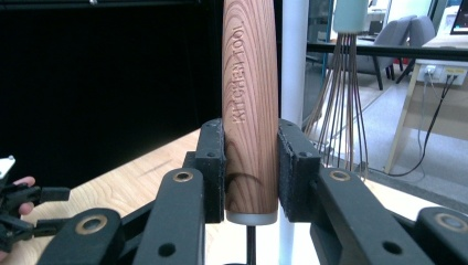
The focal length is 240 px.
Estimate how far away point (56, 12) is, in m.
0.89
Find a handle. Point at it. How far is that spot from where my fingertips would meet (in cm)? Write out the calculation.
Where the fingertips would meet: at (252, 146), depth ≈ 11.2 cm
Handle: at (248, 35), depth ≈ 9.3 cm
Forward = object depth − fingertip depth = 9.3 − 11.2 = -1.9 cm
Right of the fingertips ≈ -0.3 cm
Down from the fingertips ≈ -4.4 cm
Distance = √(forward² + right² + down²) = √((-1.9)² + (-0.3)² + (-4.4)²) = 4.8 cm
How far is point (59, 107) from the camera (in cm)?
98.1
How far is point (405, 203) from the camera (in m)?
0.41
